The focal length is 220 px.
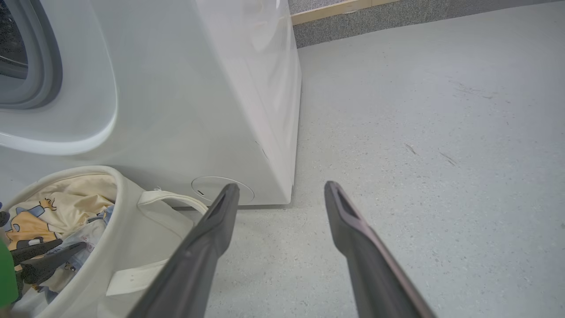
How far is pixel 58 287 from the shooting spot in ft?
0.912

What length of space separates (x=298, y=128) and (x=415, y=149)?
0.877 ft

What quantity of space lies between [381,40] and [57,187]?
0.933 metres

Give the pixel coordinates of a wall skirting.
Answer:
(353, 6)

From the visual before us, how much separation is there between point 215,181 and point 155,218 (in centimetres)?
10.6

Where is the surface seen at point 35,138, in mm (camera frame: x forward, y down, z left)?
(336, -34, 399)

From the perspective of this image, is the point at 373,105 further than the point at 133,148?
Yes

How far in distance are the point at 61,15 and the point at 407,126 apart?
0.572m

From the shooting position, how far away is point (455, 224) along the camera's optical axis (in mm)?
340

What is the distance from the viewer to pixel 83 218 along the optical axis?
0.320 m

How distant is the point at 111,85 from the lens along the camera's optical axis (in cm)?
23.3

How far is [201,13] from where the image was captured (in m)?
0.163

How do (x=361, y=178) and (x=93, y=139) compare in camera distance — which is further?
(x=361, y=178)

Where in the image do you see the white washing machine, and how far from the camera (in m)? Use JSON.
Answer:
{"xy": [198, 88], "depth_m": 0.207}

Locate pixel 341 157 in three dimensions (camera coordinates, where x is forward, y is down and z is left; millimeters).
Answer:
(478, -2, -135)

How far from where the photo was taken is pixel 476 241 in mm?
317

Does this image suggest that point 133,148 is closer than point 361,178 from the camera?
Yes

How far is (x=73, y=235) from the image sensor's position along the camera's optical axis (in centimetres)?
29.1

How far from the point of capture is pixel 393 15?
71.5cm

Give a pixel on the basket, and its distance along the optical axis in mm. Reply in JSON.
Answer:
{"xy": [128, 221], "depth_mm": 273}
